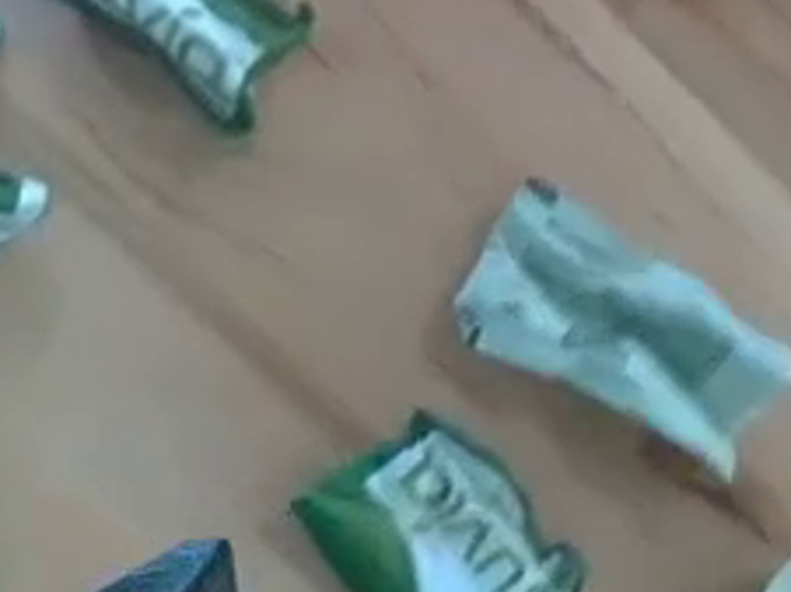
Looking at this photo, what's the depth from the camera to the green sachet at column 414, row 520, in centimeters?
20.6
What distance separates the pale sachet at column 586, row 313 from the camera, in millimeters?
210
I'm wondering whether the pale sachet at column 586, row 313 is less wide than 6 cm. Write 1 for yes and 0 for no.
1
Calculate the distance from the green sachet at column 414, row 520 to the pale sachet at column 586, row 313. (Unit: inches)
1.9
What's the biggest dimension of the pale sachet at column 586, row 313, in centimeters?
5.9
